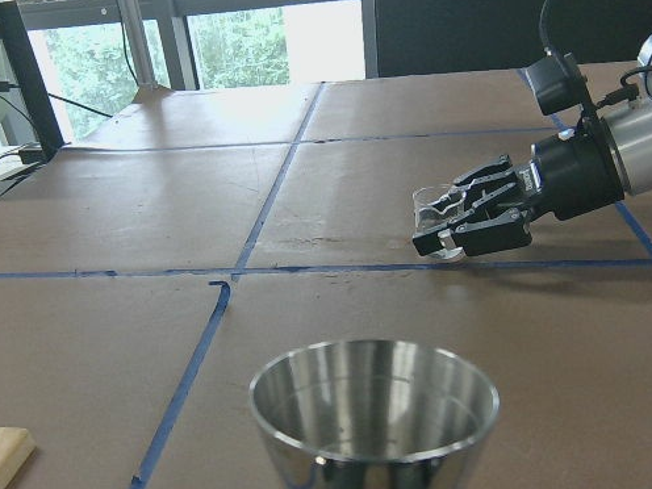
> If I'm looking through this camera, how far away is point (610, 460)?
I'd estimate 14.4 inches.
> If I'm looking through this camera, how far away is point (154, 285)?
I'd estimate 23.8 inches.
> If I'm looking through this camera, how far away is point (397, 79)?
I'd estimate 50.4 inches.
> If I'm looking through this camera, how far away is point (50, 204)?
I'd estimate 32.4 inches.
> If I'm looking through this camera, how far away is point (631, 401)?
I'd estimate 16.0 inches.
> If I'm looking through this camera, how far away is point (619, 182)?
I'd estimate 19.1 inches.
